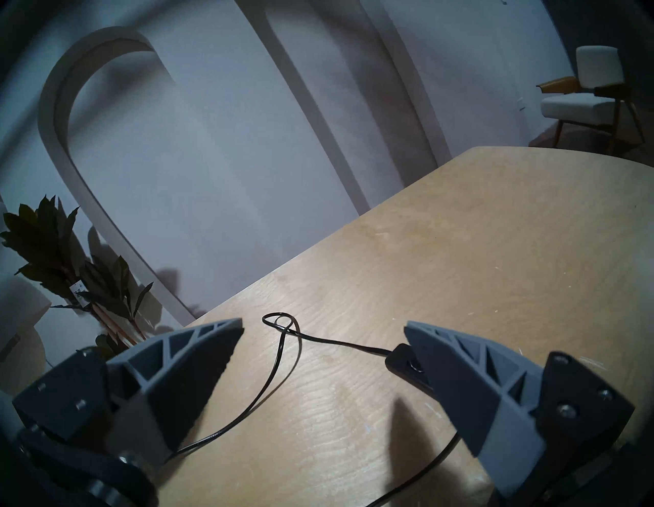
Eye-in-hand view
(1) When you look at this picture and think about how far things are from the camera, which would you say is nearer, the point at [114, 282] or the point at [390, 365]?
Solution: The point at [390, 365] is the nearer one.
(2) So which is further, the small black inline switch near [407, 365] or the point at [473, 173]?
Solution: It would be the point at [473, 173].
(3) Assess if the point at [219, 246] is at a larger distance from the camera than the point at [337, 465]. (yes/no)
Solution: yes
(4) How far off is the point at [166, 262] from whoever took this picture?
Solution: Approximately 1533 mm.
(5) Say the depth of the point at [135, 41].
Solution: Somewhere near 1128 mm.
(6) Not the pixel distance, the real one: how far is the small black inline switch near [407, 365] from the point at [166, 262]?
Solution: It comes to 1723 mm.
